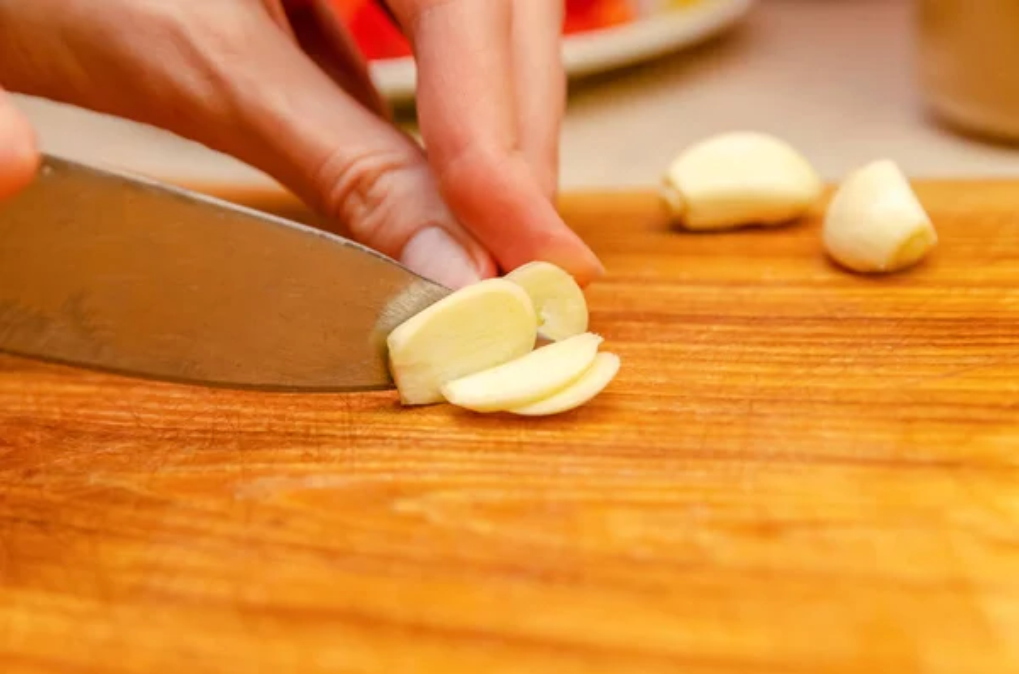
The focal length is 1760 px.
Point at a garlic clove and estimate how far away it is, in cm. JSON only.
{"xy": [525, 376], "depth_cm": 27.1}
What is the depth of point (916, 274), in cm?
31.0
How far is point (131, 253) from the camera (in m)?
0.260
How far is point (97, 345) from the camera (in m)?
0.263
